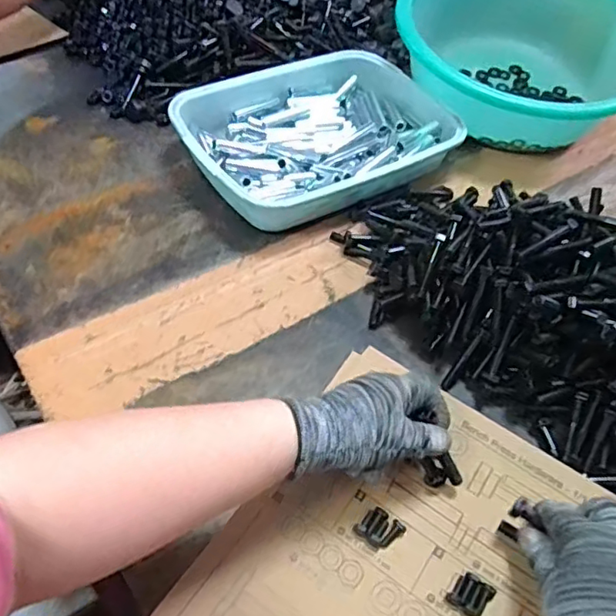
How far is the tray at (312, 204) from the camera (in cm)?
71.9
